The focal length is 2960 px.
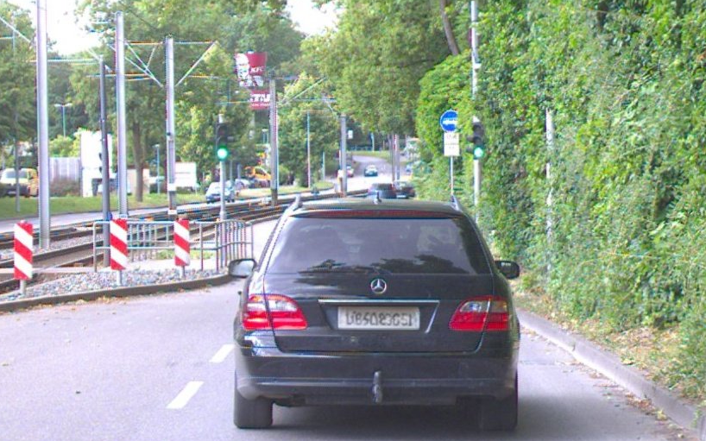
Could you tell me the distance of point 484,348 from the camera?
17340mm

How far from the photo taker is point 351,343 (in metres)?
17.3

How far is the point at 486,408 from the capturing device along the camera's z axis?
17.9m

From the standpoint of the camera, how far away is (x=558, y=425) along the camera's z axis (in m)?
20.0

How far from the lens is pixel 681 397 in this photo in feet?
68.0

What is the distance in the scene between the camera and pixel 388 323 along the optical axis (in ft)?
56.7

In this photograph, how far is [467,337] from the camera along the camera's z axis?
17304mm

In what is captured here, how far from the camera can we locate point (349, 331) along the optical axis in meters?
17.3
